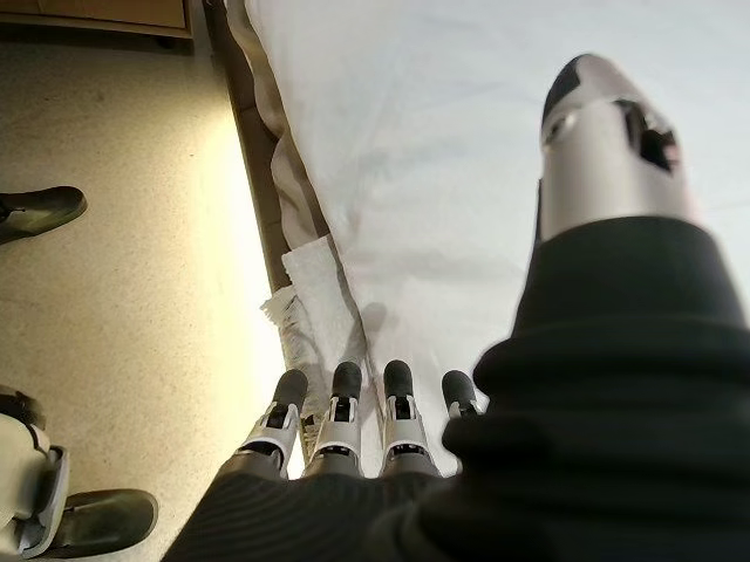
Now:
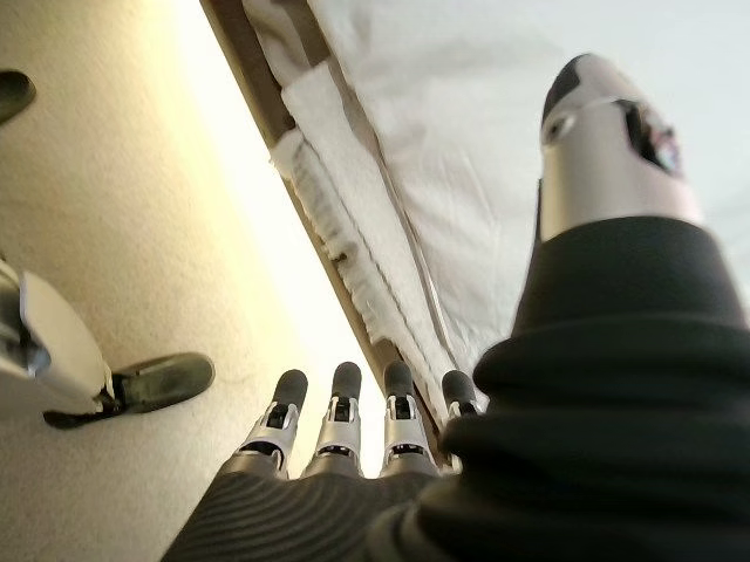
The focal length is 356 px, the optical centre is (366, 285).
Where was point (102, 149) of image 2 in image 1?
[127, 263]
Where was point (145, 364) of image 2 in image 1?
[85, 498]
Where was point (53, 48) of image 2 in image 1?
[115, 175]
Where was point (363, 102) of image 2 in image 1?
[352, 281]
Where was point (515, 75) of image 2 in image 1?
[499, 294]
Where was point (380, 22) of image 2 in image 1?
[373, 218]
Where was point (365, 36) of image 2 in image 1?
[359, 226]
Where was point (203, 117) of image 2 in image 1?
[228, 246]
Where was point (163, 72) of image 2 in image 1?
[204, 205]
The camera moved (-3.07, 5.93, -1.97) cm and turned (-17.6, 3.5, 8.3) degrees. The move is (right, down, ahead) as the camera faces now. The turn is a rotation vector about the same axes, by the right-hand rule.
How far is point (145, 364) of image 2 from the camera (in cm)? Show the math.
Same point in image 1: (85, 498)
Lens distortion: small
Without the rotation = (85, 498) rotated by (17.6, -3.5, -8.3) degrees = (114, 410)
Disparity in y = 410 − 364 = 46 px
Pixels from centre = 410 − 285 = 125 px
Depth = (focal length × move down − pixels from centre × move ahead) / disparity = (356 × 5.93 − 125 × (-1.97)) / 46 = (2111.08 − (-246.25)) / 46 = 2357.33 / 46 = 51.2 cm
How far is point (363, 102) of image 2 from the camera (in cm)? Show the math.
Same point in image 1: (352, 281)
Lens distortion: small
Without the rotation = (352, 281) rotated by (17.6, -3.5, -8.3) degrees = (320, 172)
Disparity in y = 172 − 102 = 70 px
Pixels from centre = 172 − 285 = -113 px
Depth = (focal length × move down − pixels from centre × move ahead) / disparity = (356 × 5.93 − (-113) × (-1.97)) / 70 = (2111.08 − 222.61) / 70 = 1888.47 / 70 = 27.0 cm
